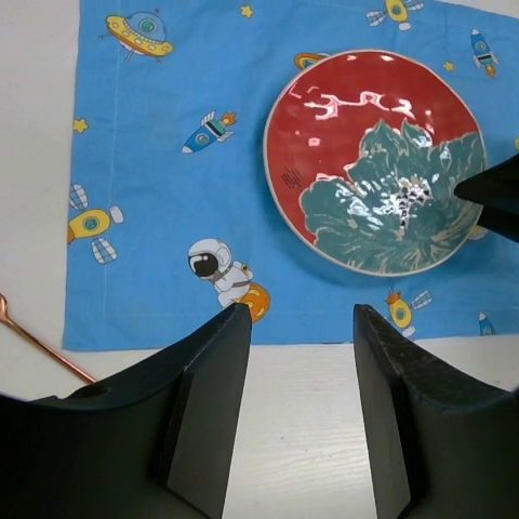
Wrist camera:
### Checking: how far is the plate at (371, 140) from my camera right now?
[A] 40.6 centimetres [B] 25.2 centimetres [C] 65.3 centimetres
A

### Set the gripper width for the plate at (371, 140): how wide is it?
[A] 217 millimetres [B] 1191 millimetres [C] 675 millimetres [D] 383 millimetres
A

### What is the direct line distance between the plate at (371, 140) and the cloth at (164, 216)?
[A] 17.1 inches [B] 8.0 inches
B

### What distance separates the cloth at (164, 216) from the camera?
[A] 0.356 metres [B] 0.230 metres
A

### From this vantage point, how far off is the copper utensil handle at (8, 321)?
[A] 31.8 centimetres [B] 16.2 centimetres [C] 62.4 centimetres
A

